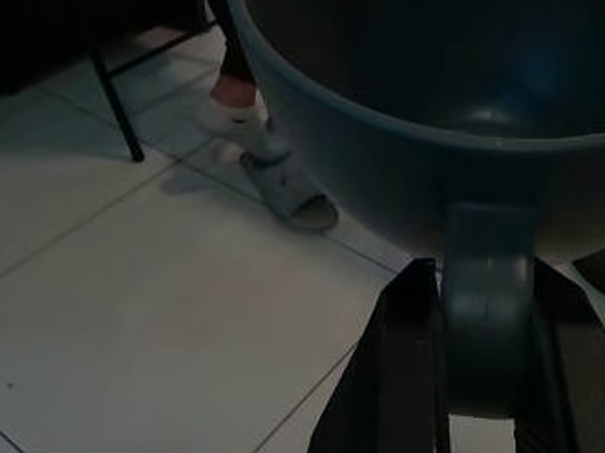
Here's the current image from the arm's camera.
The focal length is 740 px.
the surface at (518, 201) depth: 8.9 cm
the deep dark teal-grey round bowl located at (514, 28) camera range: 15.7 cm
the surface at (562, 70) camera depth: 15.6 cm
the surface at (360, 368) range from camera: 8.2 cm
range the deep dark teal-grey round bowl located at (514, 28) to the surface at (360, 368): 10.3 cm
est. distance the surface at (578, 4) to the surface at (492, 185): 8.0 cm
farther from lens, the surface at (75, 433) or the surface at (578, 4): The surface at (75, 433)
